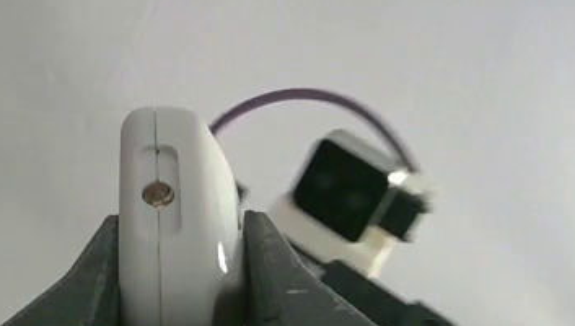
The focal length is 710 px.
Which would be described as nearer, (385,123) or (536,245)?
(385,123)

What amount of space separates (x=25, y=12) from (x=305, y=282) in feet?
2.199

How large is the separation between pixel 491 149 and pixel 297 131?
0.241 meters

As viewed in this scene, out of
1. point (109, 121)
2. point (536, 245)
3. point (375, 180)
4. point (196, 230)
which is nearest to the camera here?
point (196, 230)

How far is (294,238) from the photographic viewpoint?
1.147 ft

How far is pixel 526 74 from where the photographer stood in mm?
854

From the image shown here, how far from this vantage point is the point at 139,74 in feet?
2.439

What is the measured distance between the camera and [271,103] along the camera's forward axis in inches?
31.02

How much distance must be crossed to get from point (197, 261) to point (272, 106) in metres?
0.690

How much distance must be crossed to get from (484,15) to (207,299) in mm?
769

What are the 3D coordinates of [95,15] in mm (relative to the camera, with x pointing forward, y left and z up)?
(712, 202, 154)

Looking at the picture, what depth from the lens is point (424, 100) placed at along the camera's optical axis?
833mm

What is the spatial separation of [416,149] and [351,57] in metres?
0.140

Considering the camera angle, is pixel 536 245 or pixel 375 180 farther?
pixel 536 245

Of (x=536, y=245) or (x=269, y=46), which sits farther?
(x=536, y=245)

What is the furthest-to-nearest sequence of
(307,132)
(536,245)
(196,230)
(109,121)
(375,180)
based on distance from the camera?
(536,245) > (307,132) > (109,121) > (375,180) > (196,230)

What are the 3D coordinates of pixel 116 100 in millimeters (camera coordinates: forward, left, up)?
(746, 187, 68)

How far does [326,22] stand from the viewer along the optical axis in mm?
774

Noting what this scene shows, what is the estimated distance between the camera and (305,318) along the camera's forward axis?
9.0cm

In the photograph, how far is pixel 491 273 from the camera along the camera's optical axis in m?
0.937

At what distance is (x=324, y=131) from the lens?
814 millimetres

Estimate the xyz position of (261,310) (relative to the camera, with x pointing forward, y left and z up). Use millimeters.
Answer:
(99, 4, -20)

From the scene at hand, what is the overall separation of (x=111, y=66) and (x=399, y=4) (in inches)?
12.67
